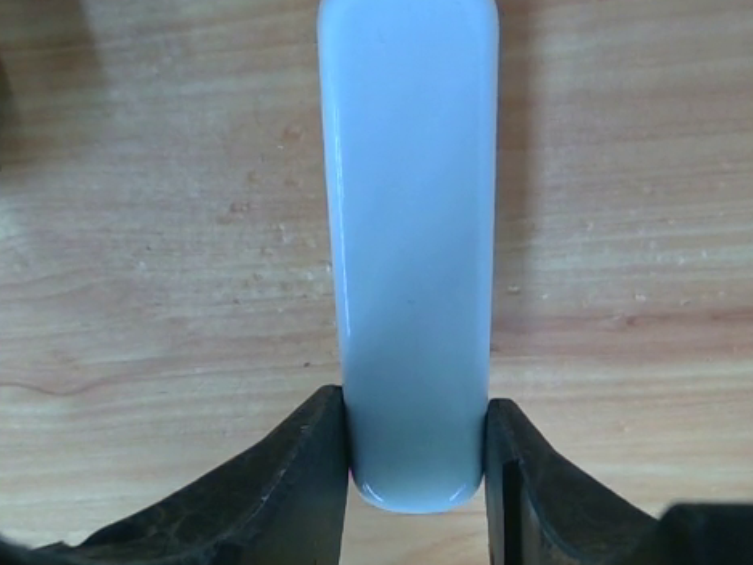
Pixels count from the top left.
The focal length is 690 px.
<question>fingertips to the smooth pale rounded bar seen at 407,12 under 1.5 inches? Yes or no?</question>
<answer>no</answer>
